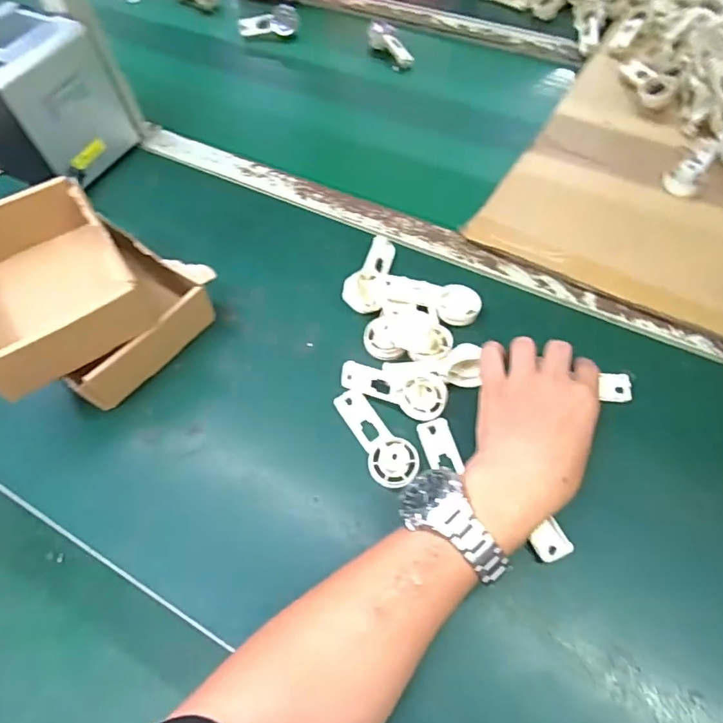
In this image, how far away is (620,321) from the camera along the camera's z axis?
0.480m

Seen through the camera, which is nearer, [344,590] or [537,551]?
[344,590]

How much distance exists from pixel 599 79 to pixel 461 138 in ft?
0.630

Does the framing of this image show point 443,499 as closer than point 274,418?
Yes

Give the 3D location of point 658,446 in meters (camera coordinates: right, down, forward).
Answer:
(0.264, 0.076, 0.451)

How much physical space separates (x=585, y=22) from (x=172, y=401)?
777 millimetres

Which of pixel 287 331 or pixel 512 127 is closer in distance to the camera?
pixel 287 331

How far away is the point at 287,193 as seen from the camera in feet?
1.994

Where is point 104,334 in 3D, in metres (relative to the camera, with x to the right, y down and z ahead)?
(-0.210, -0.022, 0.418)

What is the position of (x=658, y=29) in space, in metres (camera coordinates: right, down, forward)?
(0.420, -0.468, 0.715)

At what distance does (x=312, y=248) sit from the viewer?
1.837 ft

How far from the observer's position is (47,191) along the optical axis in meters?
0.469

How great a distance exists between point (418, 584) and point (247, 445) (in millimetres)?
214

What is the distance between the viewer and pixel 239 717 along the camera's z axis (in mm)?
282

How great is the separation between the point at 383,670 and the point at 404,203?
66.9 centimetres

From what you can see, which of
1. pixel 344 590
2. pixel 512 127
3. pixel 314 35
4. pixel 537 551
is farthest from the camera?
pixel 314 35

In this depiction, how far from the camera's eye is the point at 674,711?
0.332 m

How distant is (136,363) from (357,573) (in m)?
0.266

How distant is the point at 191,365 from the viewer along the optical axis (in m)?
0.486

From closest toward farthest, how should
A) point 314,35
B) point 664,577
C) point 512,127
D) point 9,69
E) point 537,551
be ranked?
point 537,551
point 664,577
point 9,69
point 512,127
point 314,35

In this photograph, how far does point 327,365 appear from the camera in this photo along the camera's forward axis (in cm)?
48.4

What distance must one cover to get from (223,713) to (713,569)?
0.383 metres

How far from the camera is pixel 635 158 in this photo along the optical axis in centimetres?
57.3
